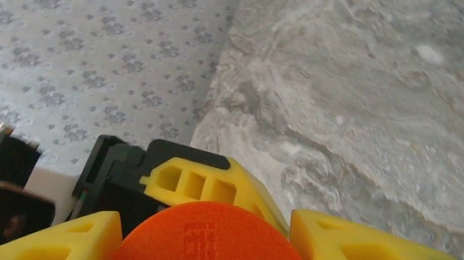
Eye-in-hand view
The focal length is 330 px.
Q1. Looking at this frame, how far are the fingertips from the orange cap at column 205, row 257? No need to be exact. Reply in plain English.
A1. Measured from the fingertips, the orange cap at column 205, row 257 is 2 cm away.

